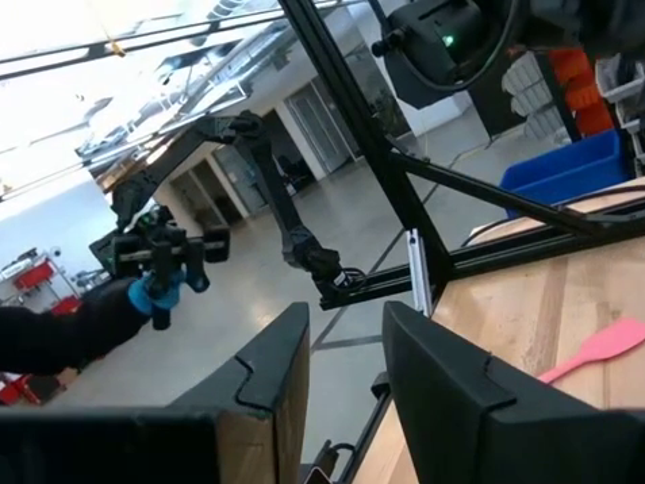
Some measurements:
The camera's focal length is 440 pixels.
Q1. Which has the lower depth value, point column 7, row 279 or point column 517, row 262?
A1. point column 517, row 262

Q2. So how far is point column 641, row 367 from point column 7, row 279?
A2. 197.1 inches

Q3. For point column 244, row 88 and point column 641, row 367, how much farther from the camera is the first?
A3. 194.2 inches

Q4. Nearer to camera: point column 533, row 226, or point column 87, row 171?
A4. point column 533, row 226

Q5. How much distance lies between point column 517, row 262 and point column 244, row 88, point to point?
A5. 204.7 inches

